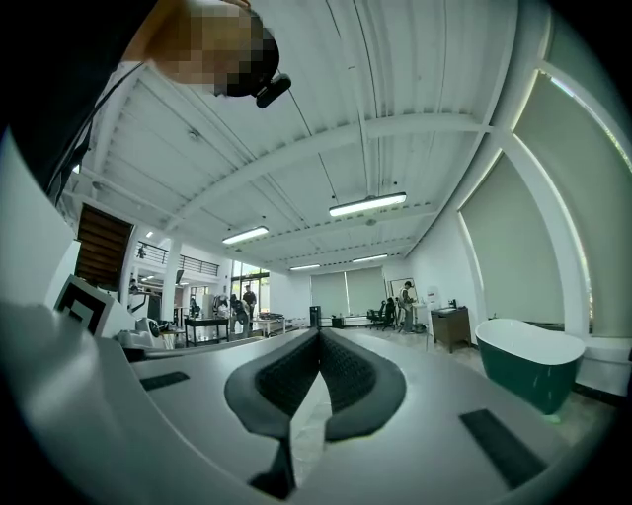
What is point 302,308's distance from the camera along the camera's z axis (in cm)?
551.3

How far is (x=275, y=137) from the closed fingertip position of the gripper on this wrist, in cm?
192.8

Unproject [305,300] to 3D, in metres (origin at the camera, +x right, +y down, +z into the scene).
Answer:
(-0.504, 1.655, 5.532)

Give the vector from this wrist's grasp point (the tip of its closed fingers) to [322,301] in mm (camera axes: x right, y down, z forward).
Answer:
(140, 1652, 5473)

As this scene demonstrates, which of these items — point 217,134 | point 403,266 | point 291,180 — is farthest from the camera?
point 403,266

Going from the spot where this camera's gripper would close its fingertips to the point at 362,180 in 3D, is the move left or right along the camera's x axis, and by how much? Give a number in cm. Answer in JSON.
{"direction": "right", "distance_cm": 66.3}

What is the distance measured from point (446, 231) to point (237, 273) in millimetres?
6992

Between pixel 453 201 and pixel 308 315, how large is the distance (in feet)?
17.956

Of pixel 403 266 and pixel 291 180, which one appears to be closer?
pixel 291 180

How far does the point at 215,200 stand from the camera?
2155 millimetres

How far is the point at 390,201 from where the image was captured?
2015 mm

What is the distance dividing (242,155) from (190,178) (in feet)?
3.062

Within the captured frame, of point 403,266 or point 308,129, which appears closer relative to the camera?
point 308,129

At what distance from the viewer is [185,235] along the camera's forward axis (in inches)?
111.14

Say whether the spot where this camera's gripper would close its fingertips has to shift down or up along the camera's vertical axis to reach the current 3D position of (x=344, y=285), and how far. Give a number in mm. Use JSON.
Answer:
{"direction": "down", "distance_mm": 1010}

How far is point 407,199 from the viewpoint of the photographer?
2.492 m

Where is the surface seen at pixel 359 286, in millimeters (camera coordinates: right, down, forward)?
(1484, 1079, 5258)

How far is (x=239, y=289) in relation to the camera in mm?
5652

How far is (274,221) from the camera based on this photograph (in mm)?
2996

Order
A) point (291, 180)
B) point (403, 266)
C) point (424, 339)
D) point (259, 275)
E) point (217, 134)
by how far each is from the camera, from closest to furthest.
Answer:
point (217, 134), point (291, 180), point (424, 339), point (403, 266), point (259, 275)

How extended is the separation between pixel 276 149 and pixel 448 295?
165.37 inches

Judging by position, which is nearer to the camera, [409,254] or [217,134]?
[217,134]

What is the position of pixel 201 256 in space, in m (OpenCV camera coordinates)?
(-5.253, 0.005, 5.725)

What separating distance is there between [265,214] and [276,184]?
2.702 feet

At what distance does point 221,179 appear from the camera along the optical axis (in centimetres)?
178.9

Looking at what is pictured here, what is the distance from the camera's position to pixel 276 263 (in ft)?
17.025

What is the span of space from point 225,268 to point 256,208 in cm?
457.5
